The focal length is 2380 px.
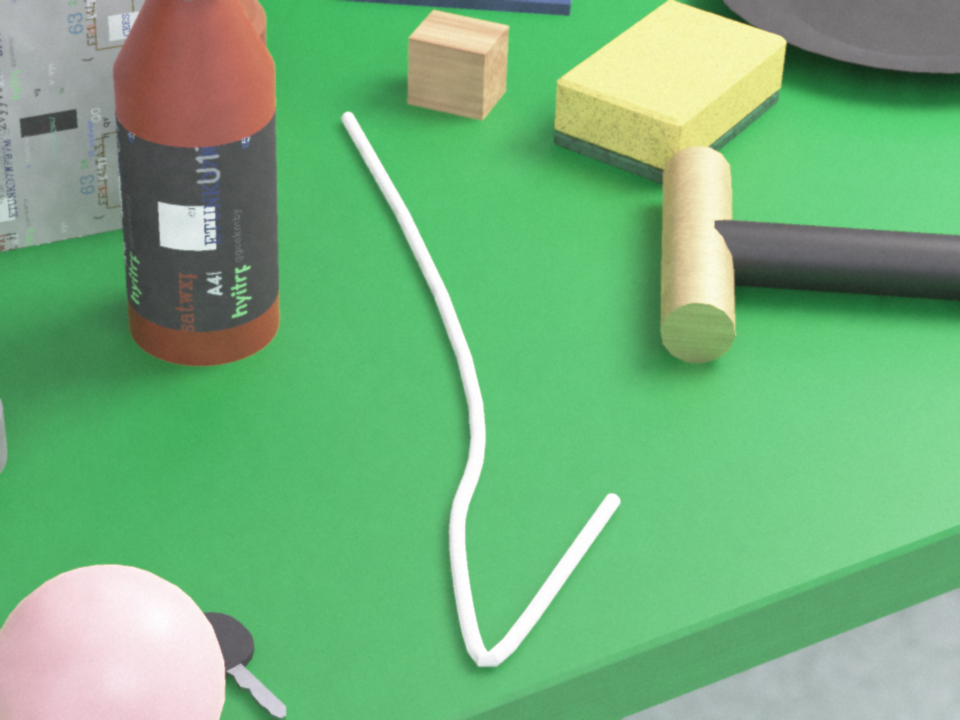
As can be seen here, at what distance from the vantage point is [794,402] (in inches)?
33.42

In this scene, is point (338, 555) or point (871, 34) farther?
point (871, 34)

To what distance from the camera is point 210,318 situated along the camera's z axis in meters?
0.843

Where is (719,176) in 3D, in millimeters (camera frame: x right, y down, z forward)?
(93, -71, 927)

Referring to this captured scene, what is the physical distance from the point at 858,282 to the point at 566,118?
0.153 m

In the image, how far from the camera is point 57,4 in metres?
0.860

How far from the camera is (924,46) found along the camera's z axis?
1062 millimetres

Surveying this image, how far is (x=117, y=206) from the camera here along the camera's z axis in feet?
3.013

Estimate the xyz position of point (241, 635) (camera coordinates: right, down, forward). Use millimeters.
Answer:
(-74, 85, 735)

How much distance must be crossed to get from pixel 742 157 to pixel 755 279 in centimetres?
10.6

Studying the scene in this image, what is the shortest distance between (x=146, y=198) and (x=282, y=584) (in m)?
0.149

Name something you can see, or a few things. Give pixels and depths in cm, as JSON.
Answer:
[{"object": "sponge", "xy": [668, 89], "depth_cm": 96.7}]

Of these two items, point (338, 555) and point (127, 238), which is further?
point (127, 238)

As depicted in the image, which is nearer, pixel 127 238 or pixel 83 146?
pixel 127 238

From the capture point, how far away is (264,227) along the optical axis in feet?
2.745

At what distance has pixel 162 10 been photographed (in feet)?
2.589

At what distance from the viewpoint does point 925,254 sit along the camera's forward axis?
2.914ft

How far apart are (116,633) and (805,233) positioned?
0.353 meters
